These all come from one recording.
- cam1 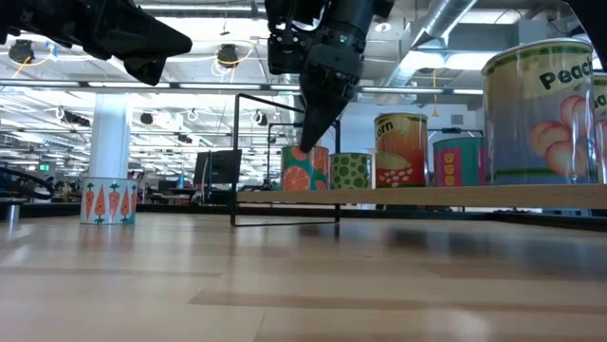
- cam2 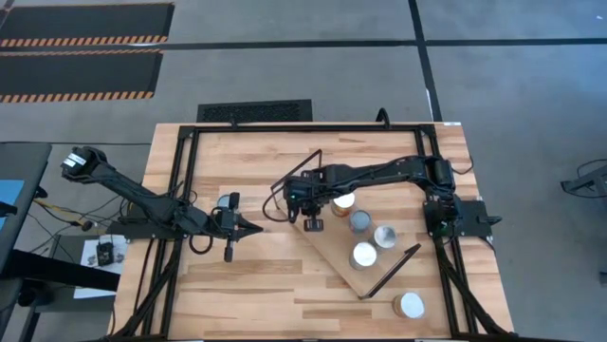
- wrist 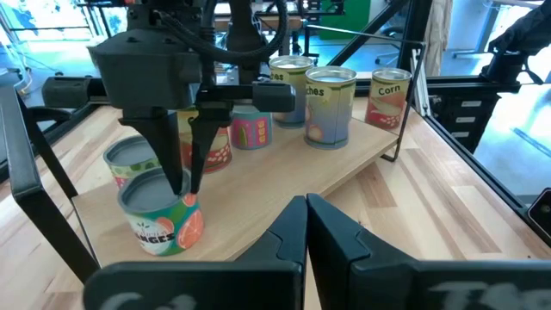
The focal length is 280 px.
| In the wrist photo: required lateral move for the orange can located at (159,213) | Left. |
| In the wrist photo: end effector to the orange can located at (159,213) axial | 10.2 cm. |
